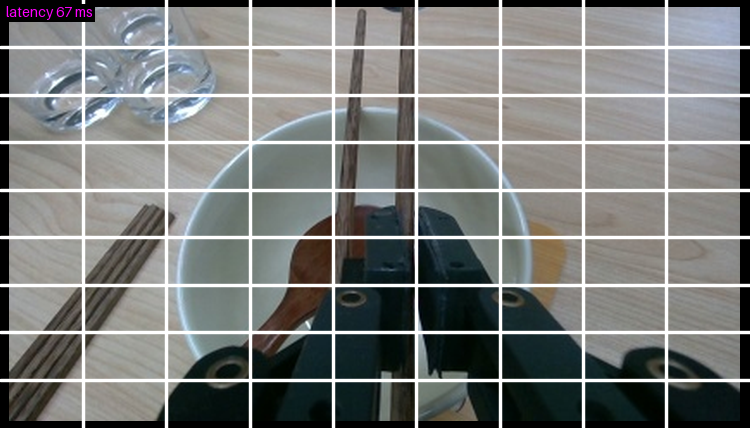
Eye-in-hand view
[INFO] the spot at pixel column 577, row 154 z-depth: 0.218 metres
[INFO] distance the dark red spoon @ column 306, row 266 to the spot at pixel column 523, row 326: 0.099 metres
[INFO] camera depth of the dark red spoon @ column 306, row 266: 0.147 metres
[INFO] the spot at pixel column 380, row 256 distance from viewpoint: 0.082 metres
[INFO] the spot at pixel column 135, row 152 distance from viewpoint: 0.253 metres
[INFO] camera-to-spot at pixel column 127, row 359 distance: 0.184 metres
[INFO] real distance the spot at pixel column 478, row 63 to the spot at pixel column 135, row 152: 0.245 metres
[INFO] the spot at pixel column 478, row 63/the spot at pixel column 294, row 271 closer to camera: the spot at pixel column 294, row 271
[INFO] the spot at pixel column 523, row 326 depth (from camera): 0.062 metres
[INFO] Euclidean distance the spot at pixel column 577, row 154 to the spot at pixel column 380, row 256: 0.186 metres
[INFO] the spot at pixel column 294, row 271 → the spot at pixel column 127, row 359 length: 0.113 metres
